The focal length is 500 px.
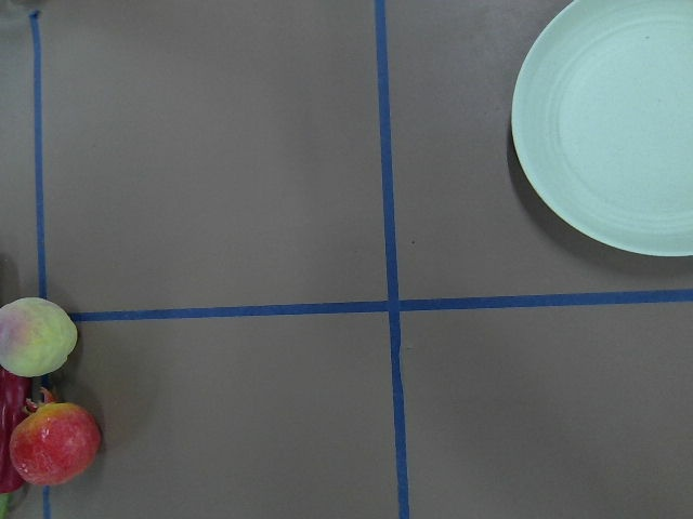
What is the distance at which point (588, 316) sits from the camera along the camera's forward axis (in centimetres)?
41.7

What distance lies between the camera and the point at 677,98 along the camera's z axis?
401mm

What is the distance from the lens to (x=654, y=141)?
40.4 cm

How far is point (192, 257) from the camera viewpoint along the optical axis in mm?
515

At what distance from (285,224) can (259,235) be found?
0.096ft

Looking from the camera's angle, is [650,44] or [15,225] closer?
[650,44]

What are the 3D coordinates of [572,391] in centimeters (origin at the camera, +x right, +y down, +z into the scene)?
(18.9, 11.3, 41.9)

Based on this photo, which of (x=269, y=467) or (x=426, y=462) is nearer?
(x=426, y=462)

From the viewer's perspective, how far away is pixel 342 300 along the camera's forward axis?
1.550ft

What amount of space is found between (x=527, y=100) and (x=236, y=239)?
29.8 cm

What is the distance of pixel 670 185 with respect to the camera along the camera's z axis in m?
0.399

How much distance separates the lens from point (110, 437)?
532 mm

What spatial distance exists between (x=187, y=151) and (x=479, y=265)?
316mm

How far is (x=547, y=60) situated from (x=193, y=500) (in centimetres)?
52.9

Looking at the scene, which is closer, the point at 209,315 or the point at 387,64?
the point at 387,64

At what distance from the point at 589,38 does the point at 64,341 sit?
0.569m

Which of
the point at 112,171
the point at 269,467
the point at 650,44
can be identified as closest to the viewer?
the point at 650,44

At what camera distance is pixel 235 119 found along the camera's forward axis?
1.664 feet

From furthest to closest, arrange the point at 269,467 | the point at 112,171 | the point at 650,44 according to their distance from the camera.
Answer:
the point at 112,171 > the point at 269,467 > the point at 650,44

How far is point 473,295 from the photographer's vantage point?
0.442 m

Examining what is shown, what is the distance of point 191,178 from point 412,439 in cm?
33.7

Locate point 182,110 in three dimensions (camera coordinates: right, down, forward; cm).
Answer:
(-17.2, -15.4, 52.3)

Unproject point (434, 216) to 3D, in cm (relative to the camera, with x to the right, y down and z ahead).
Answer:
(8.0, -3.7, 45.3)
